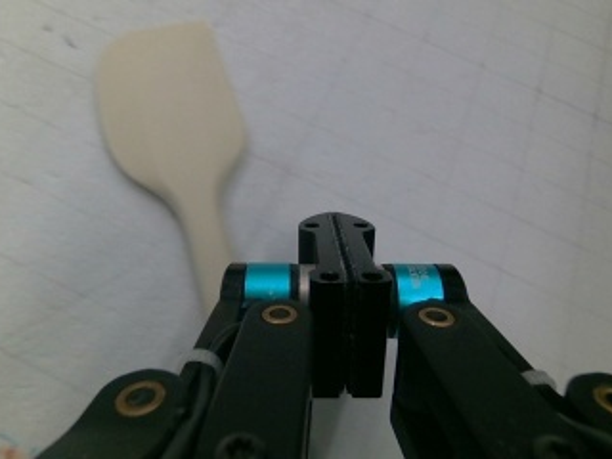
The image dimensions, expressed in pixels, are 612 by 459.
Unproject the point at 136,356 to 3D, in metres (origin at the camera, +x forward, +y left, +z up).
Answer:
(0.102, 0.042, -0.032)

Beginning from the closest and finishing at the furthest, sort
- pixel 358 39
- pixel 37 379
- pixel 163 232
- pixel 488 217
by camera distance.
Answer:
pixel 37 379, pixel 163 232, pixel 488 217, pixel 358 39

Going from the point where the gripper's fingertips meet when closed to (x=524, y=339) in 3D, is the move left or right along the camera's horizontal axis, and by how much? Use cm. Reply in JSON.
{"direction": "right", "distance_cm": 5.8}

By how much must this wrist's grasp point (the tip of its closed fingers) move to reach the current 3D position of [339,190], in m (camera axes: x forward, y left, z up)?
(0.017, -0.004, 0.020)

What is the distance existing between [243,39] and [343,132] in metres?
0.05

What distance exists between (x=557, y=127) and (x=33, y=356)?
185 mm

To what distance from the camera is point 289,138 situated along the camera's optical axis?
136 mm

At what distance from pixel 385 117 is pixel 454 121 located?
0.03 metres

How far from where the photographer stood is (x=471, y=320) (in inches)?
2.64

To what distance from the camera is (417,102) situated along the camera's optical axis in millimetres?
151

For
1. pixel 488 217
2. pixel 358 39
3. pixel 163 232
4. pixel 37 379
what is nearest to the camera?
pixel 37 379

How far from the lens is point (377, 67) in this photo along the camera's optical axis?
6.08 inches

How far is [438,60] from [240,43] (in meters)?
0.08

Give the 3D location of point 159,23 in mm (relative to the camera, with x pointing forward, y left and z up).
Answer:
(145, 52, 73)

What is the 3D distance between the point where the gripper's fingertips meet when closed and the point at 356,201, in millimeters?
25

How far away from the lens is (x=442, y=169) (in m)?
0.14

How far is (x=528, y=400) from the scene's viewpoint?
5.1 cm

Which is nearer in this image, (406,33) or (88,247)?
(88,247)

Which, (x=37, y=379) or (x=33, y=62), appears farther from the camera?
(x=33, y=62)

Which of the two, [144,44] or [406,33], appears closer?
[144,44]

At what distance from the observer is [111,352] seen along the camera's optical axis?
101 mm

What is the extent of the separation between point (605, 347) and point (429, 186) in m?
0.07

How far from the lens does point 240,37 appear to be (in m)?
0.15

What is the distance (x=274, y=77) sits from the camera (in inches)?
5.69

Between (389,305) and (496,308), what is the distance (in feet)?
0.22

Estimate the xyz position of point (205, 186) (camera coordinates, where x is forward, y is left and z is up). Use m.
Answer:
(0.124, 0.030, 0.013)

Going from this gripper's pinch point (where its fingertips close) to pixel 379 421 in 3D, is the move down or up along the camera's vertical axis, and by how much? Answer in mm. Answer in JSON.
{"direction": "down", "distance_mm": 41}
